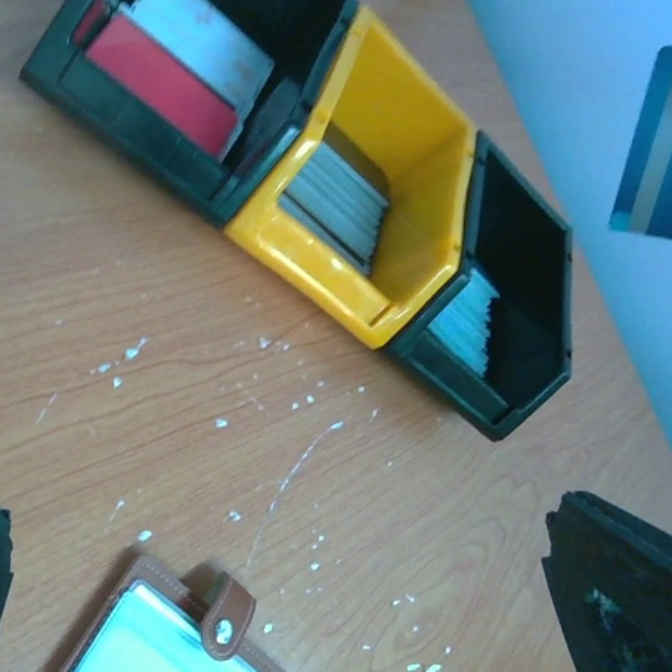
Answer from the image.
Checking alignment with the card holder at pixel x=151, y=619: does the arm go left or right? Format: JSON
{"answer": "left"}
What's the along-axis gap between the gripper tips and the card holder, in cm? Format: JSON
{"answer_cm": 9.3}
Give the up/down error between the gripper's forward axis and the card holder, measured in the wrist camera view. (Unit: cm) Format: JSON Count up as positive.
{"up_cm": -14.2}
